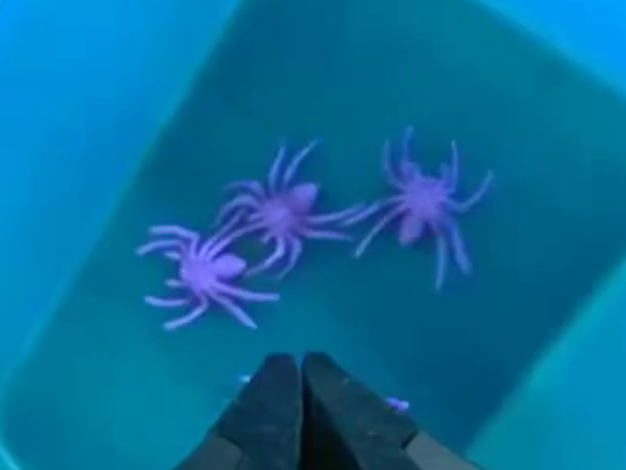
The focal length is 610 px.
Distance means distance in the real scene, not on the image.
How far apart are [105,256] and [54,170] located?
3.5cm

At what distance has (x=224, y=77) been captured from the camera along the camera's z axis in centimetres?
14.7

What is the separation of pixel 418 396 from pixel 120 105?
0.10m

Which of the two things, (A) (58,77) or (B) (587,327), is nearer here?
(A) (58,77)

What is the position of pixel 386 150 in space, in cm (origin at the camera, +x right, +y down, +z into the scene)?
(1.6, -1.9, 14.5)

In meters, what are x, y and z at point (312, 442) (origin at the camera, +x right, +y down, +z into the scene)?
(0.000, 0.030, 0.085)

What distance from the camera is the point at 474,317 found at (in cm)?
14.6

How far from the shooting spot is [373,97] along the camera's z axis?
0.14 metres

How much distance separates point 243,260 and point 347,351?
3.4cm

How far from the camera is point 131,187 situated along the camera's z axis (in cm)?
15.1

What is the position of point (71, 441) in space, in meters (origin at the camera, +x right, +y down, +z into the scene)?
(-0.066, 0.056, 0.156)

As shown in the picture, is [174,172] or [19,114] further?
[174,172]

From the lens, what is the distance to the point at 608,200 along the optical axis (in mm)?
143

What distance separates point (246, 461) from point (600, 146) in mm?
114

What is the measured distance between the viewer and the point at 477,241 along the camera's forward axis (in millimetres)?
145

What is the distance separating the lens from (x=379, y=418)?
7.8 centimetres

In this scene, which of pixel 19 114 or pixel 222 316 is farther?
pixel 222 316

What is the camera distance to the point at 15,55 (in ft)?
0.31

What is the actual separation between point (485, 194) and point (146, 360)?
0.09 metres

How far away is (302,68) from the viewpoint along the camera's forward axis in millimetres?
146

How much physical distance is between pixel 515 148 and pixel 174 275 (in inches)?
3.38
